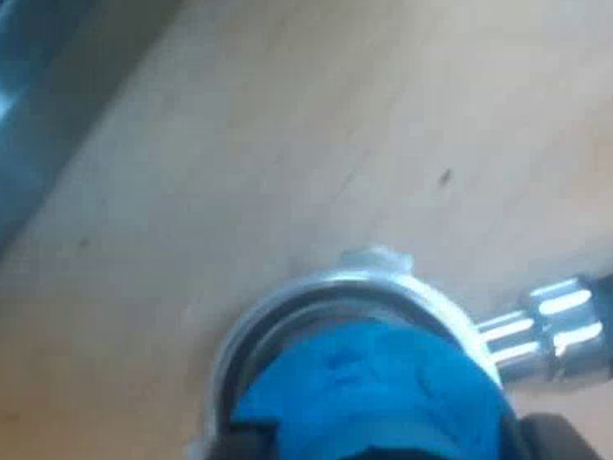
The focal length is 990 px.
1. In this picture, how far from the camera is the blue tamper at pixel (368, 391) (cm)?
14
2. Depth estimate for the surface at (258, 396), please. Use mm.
144
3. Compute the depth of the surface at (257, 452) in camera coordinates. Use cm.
11
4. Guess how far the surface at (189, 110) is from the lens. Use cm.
24
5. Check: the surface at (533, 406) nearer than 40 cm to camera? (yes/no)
yes
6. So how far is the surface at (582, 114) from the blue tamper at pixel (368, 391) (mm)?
144
